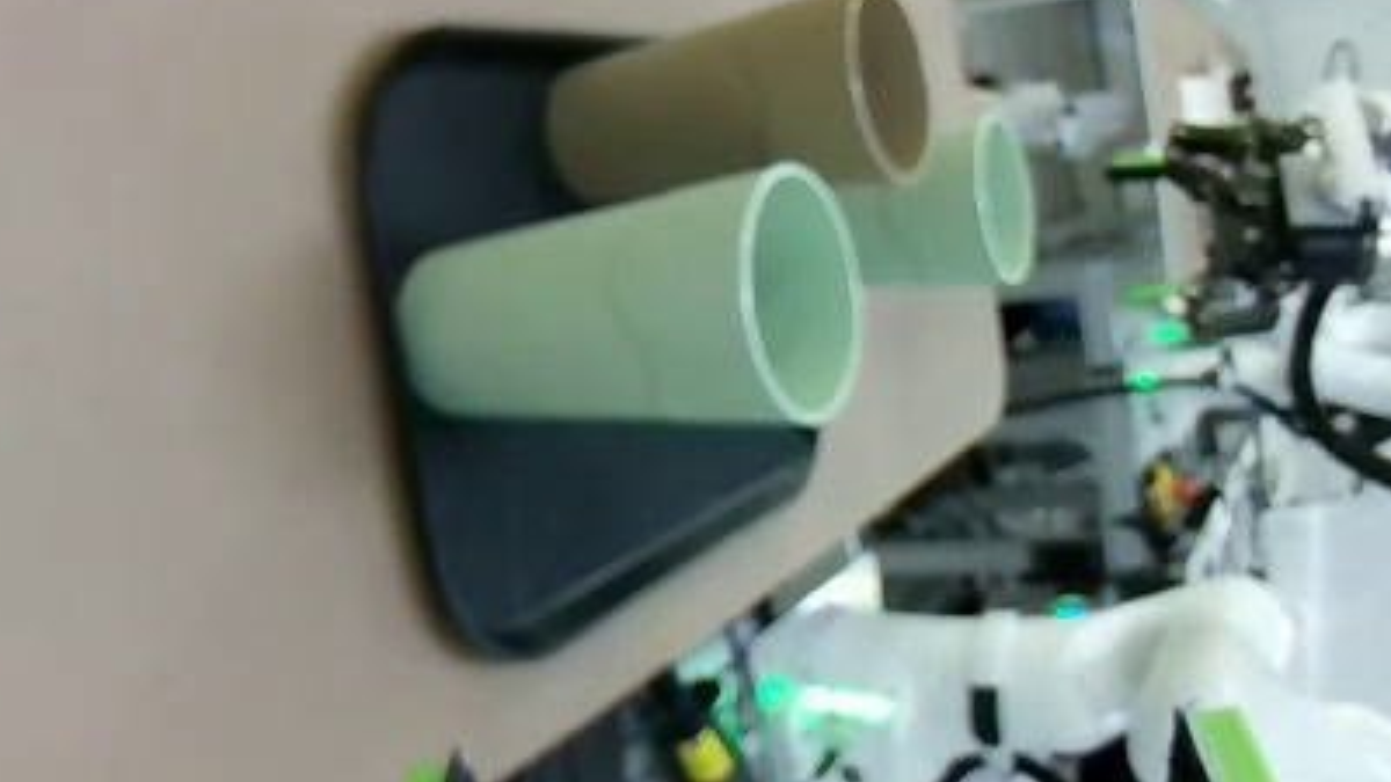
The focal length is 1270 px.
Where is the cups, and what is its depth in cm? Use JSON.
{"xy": [624, 338], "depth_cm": 41.1}
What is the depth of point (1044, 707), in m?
0.917
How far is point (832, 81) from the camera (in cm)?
49.0
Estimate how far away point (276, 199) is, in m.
0.429
